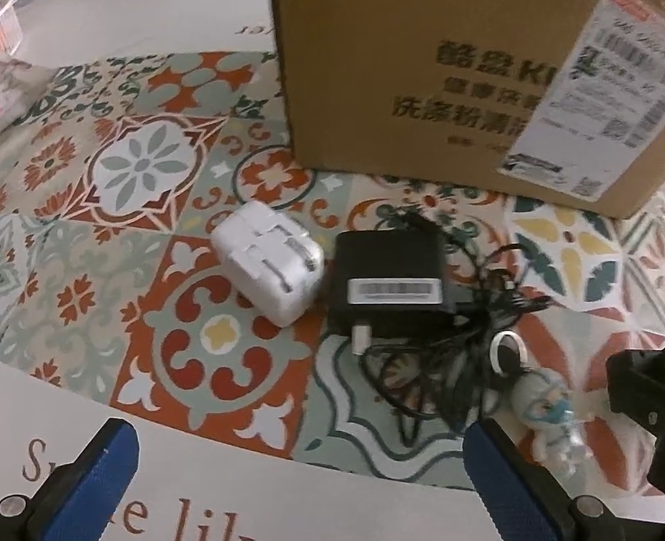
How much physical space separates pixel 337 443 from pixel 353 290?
0.07m

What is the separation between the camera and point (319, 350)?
0.18 metres

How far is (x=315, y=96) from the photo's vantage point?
0.18m

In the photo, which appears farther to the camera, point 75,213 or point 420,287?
point 75,213

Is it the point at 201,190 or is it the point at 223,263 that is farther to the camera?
the point at 201,190

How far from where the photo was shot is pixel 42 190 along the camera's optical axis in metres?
0.24

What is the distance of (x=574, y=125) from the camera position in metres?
0.17

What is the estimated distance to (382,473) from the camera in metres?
0.16

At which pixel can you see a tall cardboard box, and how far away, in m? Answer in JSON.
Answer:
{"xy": [469, 60], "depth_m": 0.152}

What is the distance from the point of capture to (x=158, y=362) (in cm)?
18.0

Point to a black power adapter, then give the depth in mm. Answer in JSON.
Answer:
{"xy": [391, 277], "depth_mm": 169}

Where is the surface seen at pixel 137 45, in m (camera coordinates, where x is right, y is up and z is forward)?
(-0.190, 0.235, 0.330)

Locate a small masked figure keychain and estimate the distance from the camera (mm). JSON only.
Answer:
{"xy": [555, 421], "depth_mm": 146}

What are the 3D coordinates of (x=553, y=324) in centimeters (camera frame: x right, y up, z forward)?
(11.9, -2.6, 19.3)

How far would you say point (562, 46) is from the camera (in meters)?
0.13

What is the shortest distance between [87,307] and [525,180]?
260 mm

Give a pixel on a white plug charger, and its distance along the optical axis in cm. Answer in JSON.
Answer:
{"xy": [269, 264], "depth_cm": 15.5}

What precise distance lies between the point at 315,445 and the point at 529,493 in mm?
110

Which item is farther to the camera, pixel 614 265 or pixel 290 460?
pixel 614 265

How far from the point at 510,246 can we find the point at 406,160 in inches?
2.86

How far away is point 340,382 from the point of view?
0.583 feet
